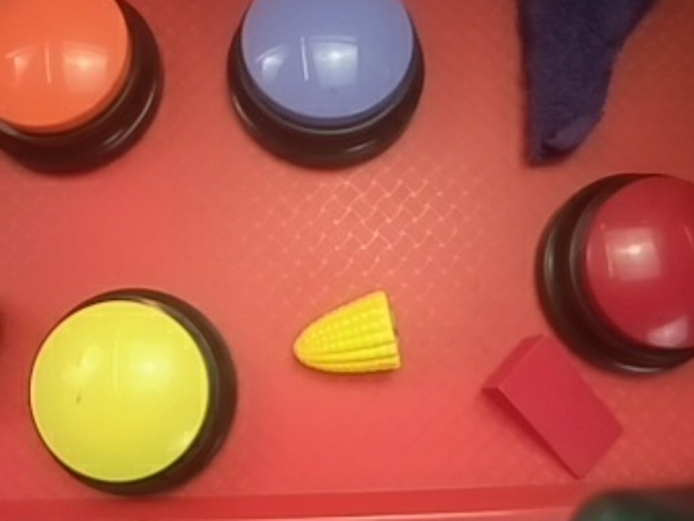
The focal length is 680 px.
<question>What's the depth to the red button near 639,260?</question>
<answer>Close to 10.5 inches.</answer>
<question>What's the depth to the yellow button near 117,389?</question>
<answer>Close to 10.2 inches.</answer>
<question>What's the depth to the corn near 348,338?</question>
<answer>Close to 11.0 inches.</answer>
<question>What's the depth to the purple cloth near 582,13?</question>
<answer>Close to 11.5 inches.</answer>
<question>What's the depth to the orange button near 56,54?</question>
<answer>Close to 10.4 inches.</answer>
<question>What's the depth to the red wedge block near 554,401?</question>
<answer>Close to 11.2 inches.</answer>
